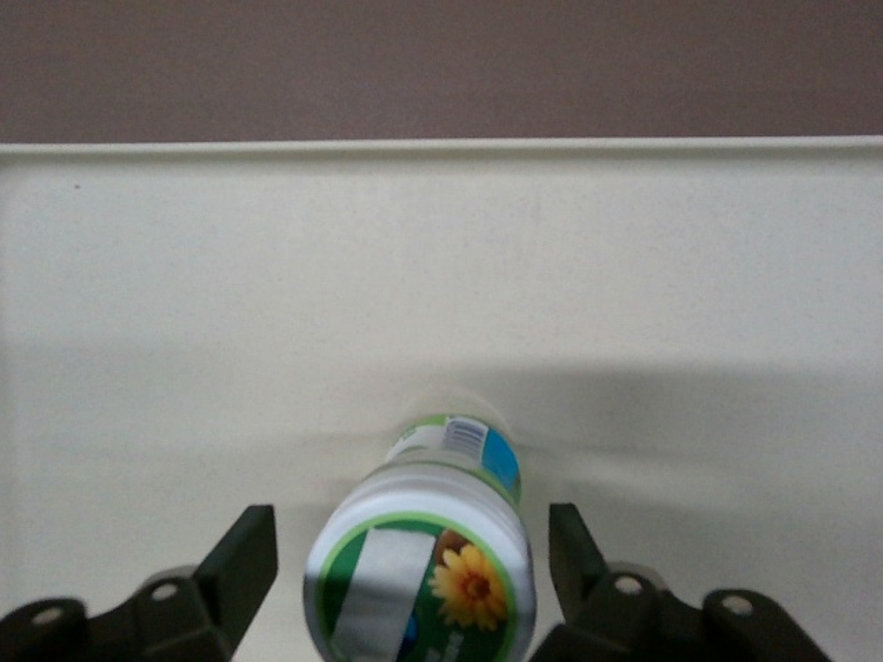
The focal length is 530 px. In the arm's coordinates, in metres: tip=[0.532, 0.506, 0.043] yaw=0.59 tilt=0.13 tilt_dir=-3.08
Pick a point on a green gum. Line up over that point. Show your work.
Green gum: pixel (421, 579)
Where the gripper would land: (414, 514)
Gap right in the picture ≈ 0.008 m
Gap up in the picture ≈ -0.001 m
Picture right, in the arm's axes = (cos(yaw), sin(yaw)) = (cos(0.59), sin(0.59)) = (0.831, 0.556)
Picture up, in the arm's axes = (-sin(yaw), cos(yaw)) = (-0.556, 0.831)
Move = gap right · picture right + gap up · picture up = 0.008 · (0.831, 0.556) + (-0.001) · (-0.556, 0.831) = (0.007, 0.004) m
New position = tip + move = (0.532, 0.506) + (0.007, 0.004) = (0.539, 0.510) m
Length of the move = √(0.007² + 0.004²) = 0.008 m
Lined up to begin with (within 0.02 m)? 0.008 < 0.02, so yes
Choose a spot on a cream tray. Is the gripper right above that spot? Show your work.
Cream tray: pixel (209, 276)
Where the gripper would land: (414, 514)
Gap right in the picture ≈ -0.088 m
Gap up in the picture ≈ 0.072 m
Picture right, in the arm's axes = (cos(yaw), sin(yaw)) = (cos(0.59), sin(0.59)) = (0.831, 0.556)
Picture up, in the arm's axes = (-sin(yaw), cos(yaw)) = (-0.556, 0.831)
Move = gap right · picture right + gap up · picture up = -0.088 · (0.831, 0.556) + 0.072 · (-0.556, 0.831) = (-0.113, 0.011) m
New position = tip + move = (0.532, 0.506) + (-0.113, 0.011) = (0.419, 0.517) m
Length of the move = √((-0.113)² + 0.011²) = 0.114 m
Lined up (within 0.02 m)? 0.114 ≥ 0.02, so no
